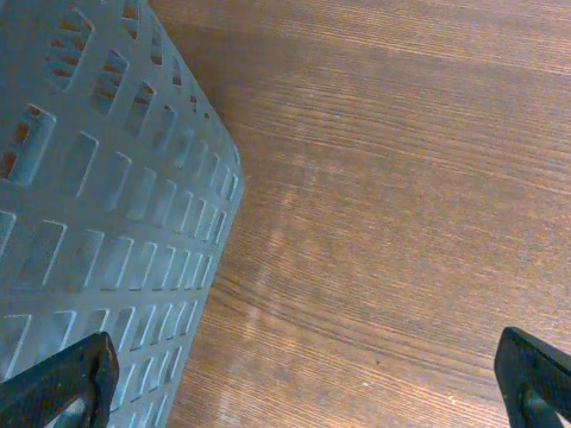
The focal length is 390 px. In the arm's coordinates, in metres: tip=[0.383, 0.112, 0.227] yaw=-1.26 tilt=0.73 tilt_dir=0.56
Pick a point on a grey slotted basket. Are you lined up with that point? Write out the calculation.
Grey slotted basket: at (85, 170)
Spot straight below the gripper: (371, 324)
Gap right in the picture ≈ -0.099 m
Gap up in the picture ≈ 0.064 m
Picture right, in the arm's axes = (cos(yaw), sin(yaw)) = (cos(-1.26), sin(-1.26)) = (0.306, -0.952)
Picture up, in the arm's axes = (-sin(yaw), cos(yaw)) = (0.952, 0.306)
Move = gap right × picture right + gap up × picture up = -0.099 × (0.306, -0.952) + 0.064 × (0.952, 0.306) = (0.031, 0.114) m
Goal = tip + move = (0.383, 0.112) + (0.031, 0.114) = (0.414, 0.226) m
Length of the move = √(0.031² + 0.114²) = 0.118 m
Lined up (within 0.02 m)? 0.118 ≥ 0.02, so no
